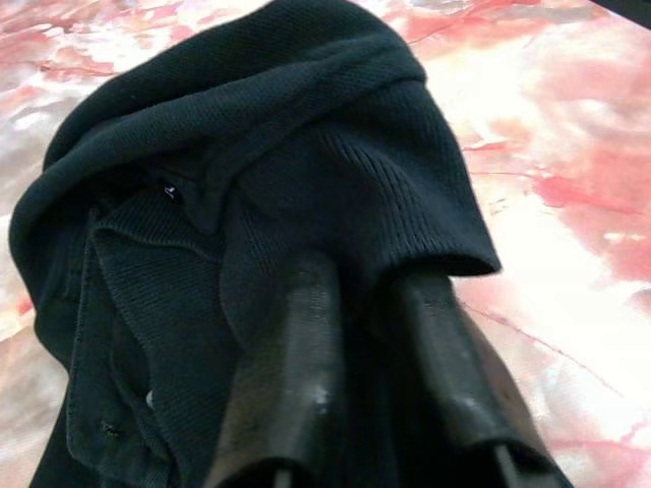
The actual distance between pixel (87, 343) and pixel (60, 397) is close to 3.8 cm.
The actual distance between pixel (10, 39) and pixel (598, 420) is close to 57.6 cm.
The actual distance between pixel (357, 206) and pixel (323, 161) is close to 1.6 cm.
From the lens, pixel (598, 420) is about 12.2 cm away.
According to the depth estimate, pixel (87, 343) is 13.0 cm from the camera.
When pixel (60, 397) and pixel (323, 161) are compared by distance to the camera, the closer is pixel (323, 161).
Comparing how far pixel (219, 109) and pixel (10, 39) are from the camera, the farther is pixel (10, 39).
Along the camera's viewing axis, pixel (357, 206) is 8.5 cm out.
